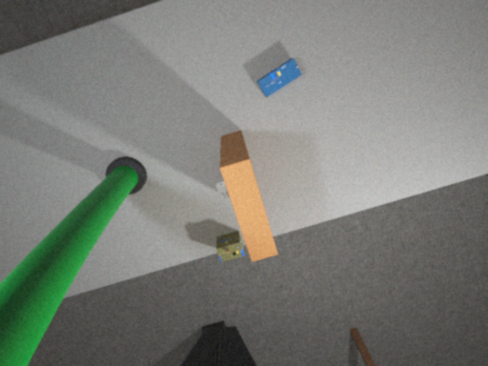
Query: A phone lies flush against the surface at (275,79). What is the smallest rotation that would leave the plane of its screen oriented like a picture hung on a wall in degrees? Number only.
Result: 90
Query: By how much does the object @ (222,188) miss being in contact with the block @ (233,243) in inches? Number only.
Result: 3.8
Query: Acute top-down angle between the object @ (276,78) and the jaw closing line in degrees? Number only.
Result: 31
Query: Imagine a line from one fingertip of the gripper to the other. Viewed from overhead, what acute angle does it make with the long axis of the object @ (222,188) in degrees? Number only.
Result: 72
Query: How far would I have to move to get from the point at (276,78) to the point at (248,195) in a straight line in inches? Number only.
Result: 11.2
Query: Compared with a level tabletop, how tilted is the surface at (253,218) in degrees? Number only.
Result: 0
